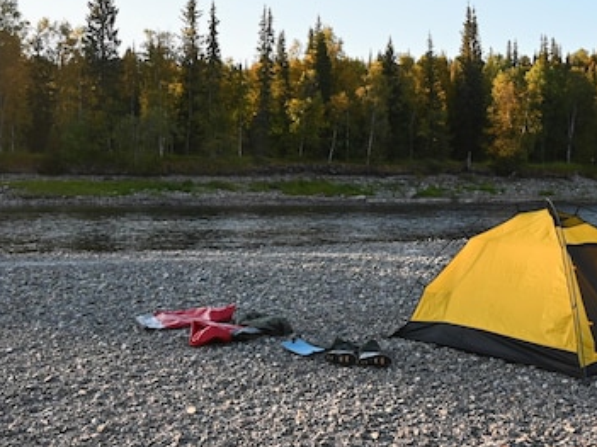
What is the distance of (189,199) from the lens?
161 feet

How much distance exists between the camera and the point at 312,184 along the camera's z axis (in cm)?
5801

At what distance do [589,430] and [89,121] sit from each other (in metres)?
58.7

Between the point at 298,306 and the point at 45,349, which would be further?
the point at 298,306

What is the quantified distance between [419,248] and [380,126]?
50.6m

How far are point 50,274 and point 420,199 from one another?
39713mm

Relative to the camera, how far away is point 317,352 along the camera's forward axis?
32.5ft

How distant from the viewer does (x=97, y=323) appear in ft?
39.1

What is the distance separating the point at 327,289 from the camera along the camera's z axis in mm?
14852

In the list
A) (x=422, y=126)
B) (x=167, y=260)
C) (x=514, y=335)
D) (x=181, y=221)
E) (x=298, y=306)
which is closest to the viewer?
(x=514, y=335)

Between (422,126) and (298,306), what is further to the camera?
(422,126)

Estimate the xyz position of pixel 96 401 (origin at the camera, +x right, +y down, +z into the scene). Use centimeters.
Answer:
(-226, 199, 809)

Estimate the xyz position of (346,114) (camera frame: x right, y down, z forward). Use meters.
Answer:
(5.00, -11.39, 72.53)

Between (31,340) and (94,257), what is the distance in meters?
11.6

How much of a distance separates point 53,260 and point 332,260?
8.11m

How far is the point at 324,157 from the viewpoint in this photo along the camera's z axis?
245 ft

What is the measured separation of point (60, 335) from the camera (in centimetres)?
1109

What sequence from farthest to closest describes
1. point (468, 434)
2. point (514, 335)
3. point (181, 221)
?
point (181, 221) > point (514, 335) > point (468, 434)

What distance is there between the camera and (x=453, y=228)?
33124 mm

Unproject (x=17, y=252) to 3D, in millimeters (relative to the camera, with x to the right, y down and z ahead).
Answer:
(-9268, 936, 23850)

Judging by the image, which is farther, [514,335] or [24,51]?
[24,51]

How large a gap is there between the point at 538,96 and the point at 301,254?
203ft

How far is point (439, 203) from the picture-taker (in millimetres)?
51196
